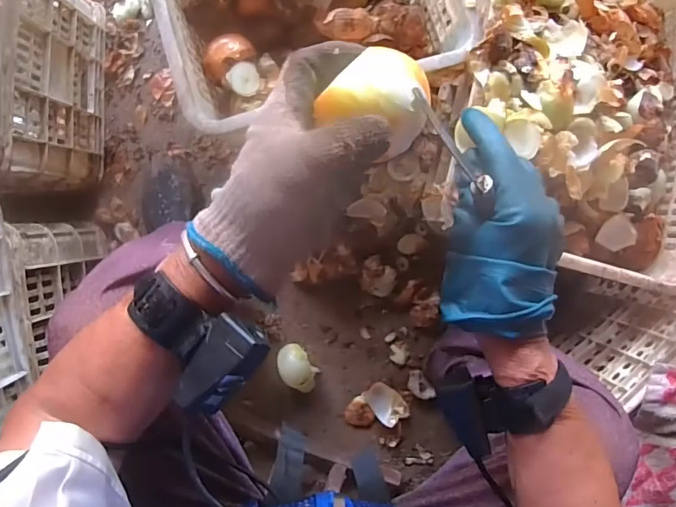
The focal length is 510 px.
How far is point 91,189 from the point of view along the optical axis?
75.6 centimetres

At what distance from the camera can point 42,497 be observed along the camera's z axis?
0.21 metres

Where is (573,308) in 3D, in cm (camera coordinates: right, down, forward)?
(39.5, 9.8, 79.7)

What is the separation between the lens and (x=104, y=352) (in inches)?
11.71

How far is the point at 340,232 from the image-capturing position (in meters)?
0.76

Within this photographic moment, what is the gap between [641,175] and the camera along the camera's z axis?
61.2cm

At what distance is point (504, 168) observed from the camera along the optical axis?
0.32 m

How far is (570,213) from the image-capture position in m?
0.62

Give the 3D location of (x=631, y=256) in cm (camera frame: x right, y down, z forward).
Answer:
(41.6, 1.3, 64.2)

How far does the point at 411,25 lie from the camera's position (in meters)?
0.64

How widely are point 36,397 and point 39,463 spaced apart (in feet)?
0.27

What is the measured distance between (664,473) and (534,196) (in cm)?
42.3

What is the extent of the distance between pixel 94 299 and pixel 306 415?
1.764 ft

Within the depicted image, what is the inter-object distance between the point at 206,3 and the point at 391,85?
0.45 meters

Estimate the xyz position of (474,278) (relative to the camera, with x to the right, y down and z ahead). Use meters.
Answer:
(0.088, 0.017, 0.325)

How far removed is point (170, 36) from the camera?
516mm
